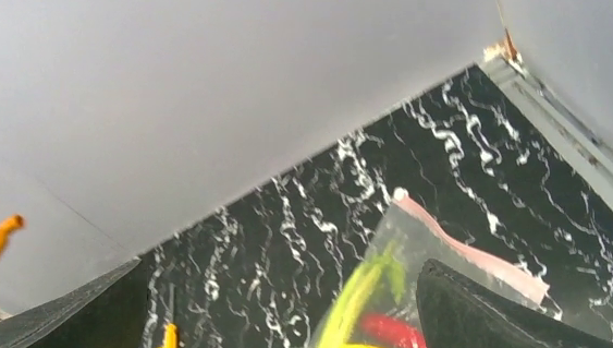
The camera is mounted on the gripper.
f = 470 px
depth of point (419, 159): 0.71m.
point (556, 247) depth (from camera): 0.52m.
point (139, 140) depth (from camera): 0.79m.
shallower of point (115, 123) and point (131, 312): Point (131, 312).
camera range to point (552, 87): 0.69m.
point (552, 87) distance from point (139, 140): 0.64m.
point (556, 247) to point (419, 159) dist: 0.24m.
